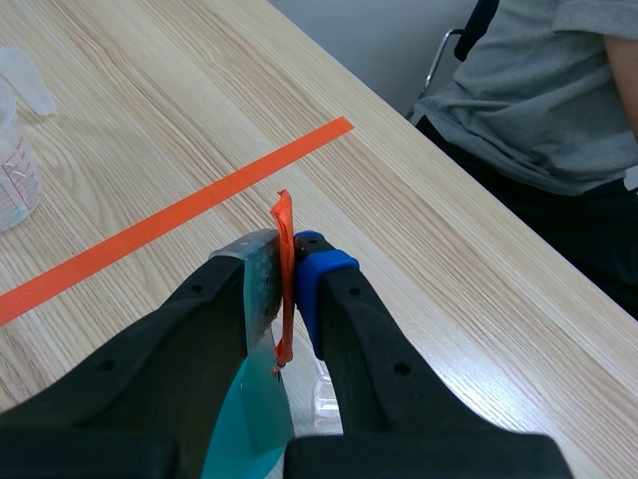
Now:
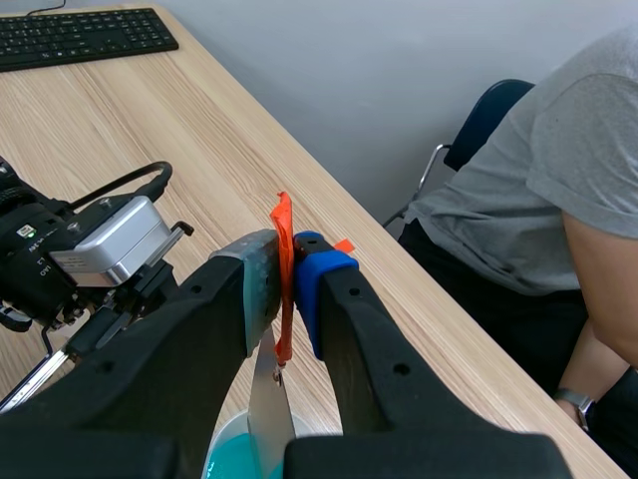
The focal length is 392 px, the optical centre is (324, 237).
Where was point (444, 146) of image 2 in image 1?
[454, 31]
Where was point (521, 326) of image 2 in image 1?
[553, 231]
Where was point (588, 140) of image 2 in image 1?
out of view
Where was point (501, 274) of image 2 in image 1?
[529, 169]
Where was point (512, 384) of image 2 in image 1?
[564, 282]
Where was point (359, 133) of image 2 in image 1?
[348, 29]
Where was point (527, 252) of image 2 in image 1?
[563, 135]
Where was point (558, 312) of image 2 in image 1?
[597, 211]
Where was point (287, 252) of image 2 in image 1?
moved
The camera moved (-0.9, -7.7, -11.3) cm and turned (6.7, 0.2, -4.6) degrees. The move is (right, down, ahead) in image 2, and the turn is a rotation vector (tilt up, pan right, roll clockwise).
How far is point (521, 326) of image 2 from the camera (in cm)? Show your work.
Match in image 1: (553, 231)
Lens distortion: small
Without the rotation = (553, 231) rotated by (-6.7, -0.2, 4.6) degrees = (551, 295)
Disparity in y = 295 − 326 = -31 px
Pixels from centre = 295 − 237 = 58 px
Depth = (focal length × move down − pixels from centre × move ahead) ÷ disparity = (392 × (-7.7) − 58 × (-11.3)) ÷ (-31) = (-3018.4 − (-655.4)) ÷ (-31) = -2363 ÷ (-31) = 76.2 cm
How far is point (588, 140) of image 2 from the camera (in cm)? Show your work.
Match in image 1: out of view, so can't triangulate
Estimated depth ≈ 48.6 cm
